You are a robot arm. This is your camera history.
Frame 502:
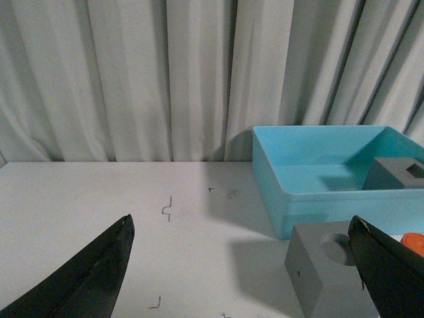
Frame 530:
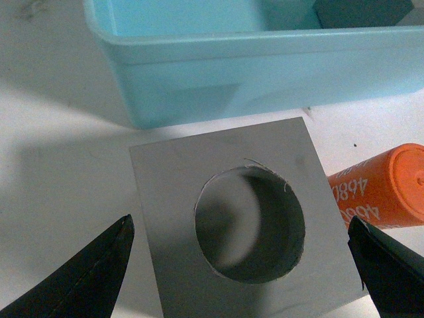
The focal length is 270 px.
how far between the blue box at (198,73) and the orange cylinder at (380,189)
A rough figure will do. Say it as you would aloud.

Twelve centimetres

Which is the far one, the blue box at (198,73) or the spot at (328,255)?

The blue box at (198,73)

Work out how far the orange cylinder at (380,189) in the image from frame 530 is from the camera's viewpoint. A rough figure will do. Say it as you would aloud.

Fifteen centimetres

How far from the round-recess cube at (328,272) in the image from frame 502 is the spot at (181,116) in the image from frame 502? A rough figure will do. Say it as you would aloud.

Forty centimetres

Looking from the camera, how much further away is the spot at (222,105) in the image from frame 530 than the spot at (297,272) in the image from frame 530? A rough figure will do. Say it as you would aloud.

Eight centimetres

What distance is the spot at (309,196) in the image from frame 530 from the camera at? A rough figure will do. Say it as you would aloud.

Twelve centimetres

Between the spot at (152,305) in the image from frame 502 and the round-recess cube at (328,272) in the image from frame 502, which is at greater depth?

The spot at (152,305) in the image from frame 502

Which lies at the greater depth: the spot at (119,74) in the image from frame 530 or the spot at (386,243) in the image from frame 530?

The spot at (119,74) in the image from frame 530

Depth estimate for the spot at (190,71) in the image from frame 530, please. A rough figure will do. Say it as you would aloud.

Thirteen centimetres

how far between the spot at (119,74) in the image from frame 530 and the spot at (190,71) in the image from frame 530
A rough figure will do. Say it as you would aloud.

Three centimetres

